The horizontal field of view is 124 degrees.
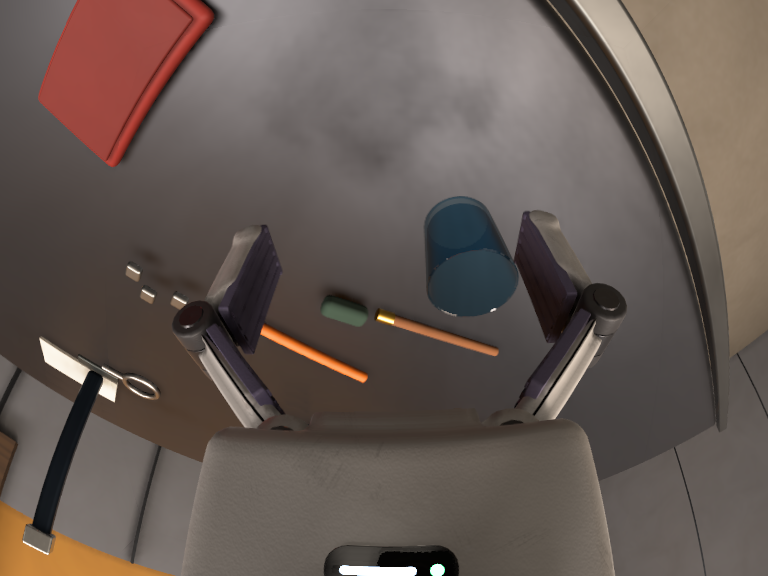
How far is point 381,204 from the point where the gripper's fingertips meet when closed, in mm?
113

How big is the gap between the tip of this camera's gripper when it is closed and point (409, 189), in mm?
109

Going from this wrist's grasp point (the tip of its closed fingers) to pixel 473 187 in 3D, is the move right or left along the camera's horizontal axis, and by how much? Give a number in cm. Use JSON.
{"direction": "right", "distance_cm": 5.6}

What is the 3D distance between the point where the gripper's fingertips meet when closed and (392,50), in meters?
0.119

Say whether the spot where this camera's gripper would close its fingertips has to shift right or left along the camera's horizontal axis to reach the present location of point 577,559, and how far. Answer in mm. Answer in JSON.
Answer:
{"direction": "right", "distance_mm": 24}

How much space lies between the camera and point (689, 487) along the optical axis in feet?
5.984

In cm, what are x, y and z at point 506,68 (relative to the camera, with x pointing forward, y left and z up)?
(17.1, -7.1, 12.8)

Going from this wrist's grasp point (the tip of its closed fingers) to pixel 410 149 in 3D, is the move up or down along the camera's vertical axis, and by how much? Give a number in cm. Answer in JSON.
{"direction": "up", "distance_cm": 6.9}

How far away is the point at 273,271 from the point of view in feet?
0.440

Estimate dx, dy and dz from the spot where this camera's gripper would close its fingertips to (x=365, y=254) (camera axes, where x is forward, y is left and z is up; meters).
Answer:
(0.137, 0.019, 0.007)

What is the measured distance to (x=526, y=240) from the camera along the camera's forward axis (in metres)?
0.122

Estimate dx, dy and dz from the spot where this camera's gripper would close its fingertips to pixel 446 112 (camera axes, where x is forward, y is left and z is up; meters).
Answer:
(0.058, -0.033, 0.087)

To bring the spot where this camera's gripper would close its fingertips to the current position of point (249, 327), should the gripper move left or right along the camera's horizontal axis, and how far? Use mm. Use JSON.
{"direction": "left", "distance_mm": 49}

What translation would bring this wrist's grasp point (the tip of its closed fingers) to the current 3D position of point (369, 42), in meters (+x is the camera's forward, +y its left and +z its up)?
(0.029, 0.013, 0.118)

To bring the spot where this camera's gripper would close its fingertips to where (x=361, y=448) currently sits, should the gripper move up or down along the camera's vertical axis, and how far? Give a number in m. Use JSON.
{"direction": "down", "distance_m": 0.045}

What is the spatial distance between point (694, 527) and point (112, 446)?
400.8cm

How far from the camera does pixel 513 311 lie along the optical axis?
0.316m

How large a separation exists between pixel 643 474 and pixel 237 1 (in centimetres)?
364.4

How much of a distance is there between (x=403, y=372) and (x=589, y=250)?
23.2 centimetres

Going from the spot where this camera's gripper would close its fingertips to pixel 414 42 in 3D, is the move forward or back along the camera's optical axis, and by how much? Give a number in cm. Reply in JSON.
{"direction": "forward", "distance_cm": 2.9}
